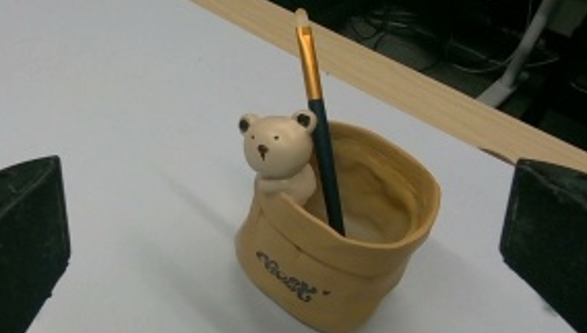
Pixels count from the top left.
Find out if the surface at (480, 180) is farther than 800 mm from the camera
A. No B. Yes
A. No
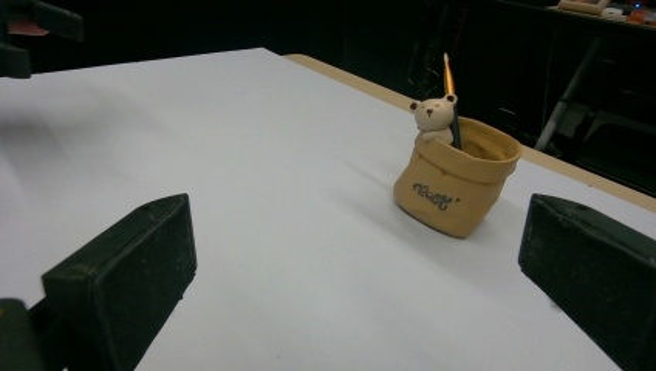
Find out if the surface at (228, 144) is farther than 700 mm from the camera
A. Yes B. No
B. No
